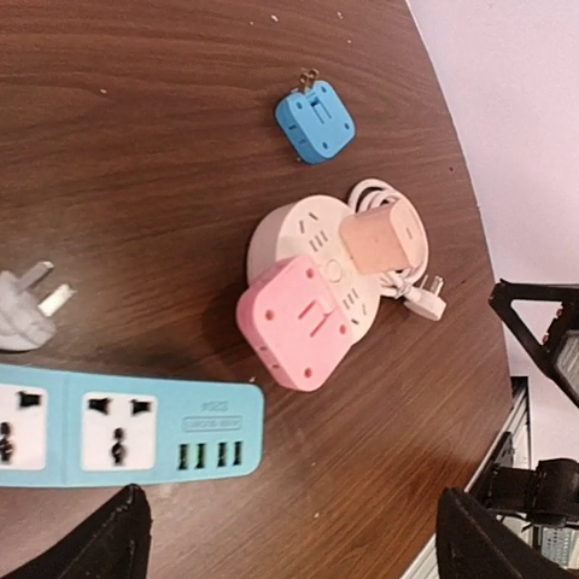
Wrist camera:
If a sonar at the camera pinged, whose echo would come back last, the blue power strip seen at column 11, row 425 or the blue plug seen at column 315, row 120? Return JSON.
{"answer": "the blue plug"}

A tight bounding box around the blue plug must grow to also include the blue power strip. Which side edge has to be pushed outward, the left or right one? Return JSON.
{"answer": "left"}

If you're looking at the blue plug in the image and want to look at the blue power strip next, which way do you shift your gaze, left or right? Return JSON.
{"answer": "left"}

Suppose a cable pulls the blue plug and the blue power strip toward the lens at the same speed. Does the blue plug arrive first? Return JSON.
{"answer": "no"}

